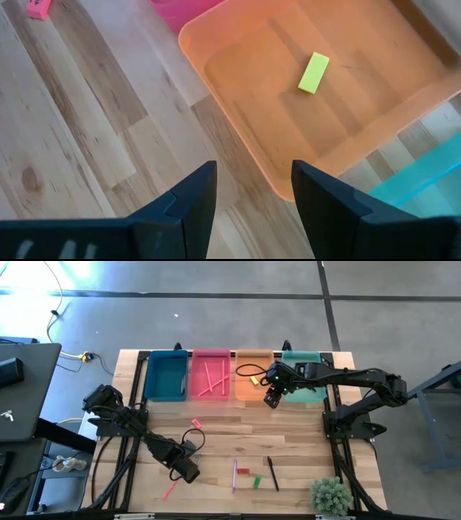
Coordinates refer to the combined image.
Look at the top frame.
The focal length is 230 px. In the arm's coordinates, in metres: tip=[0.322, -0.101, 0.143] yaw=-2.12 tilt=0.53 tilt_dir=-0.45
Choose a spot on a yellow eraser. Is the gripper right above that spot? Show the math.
Yellow eraser: pixel (313, 72)
Spot straight below the gripper: (253, 170)
Gap right in the image ≈ 0.070 m
Gap up in the image ≈ 0.110 m
Image right, in the arm's axes = (cos(yaw), sin(yaw)) = (cos(-2.12), sin(-2.12)) = (-0.522, -0.853)
Image up, in the arm's axes = (-sin(yaw), cos(yaw)) = (0.853, -0.522)
Move = gap right · image right + gap up · image up = 0.070 · (-0.522, -0.853) + 0.110 · (0.853, -0.522) = (0.057, -0.117) m
Goal = tip + move = (0.322, -0.101) + (0.057, -0.117) = (0.379, -0.218) m
Length of the move = √(0.057² + (-0.117)²) = 0.130 m
Lined up (within 0.02 m)? 0.130 ≥ 0.02, so no
